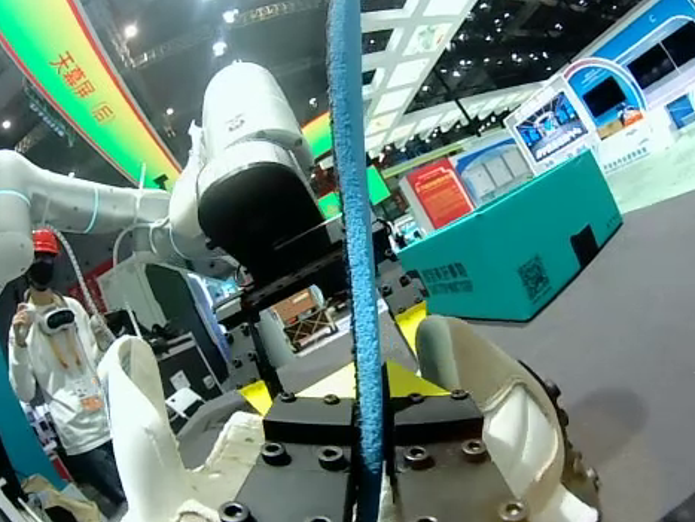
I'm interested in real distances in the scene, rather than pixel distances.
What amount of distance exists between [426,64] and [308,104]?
3.065 meters

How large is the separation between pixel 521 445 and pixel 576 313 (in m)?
0.253

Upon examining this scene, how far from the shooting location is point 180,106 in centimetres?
546.0

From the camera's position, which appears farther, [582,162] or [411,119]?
[411,119]

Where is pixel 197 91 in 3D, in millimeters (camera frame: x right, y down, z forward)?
(-3200, -3456, 5336)

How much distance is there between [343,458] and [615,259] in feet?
1.353

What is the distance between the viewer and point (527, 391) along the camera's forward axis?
9.1cm

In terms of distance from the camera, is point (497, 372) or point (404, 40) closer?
point (497, 372)

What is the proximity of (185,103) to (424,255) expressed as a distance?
6975mm

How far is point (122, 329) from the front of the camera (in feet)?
5.773

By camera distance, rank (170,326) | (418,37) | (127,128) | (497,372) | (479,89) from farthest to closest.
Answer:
(479,89) > (418,37) > (127,128) > (170,326) > (497,372)

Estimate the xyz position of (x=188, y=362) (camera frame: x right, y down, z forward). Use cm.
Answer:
(-126.9, 80.1, 218.3)

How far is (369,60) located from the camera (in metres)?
6.055

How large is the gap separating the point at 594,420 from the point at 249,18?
20.862ft

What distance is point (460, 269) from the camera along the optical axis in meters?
0.408

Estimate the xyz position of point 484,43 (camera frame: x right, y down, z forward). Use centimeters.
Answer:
(334.9, -549.4, 601.9)

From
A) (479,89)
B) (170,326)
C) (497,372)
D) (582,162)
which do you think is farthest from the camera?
(479,89)

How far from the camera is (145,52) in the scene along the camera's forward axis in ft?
12.580

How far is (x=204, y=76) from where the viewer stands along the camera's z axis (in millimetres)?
5076

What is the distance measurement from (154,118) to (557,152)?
8.681 meters

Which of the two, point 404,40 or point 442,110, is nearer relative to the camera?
point 404,40

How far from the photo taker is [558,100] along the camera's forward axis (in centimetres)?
483.9

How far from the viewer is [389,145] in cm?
819.0
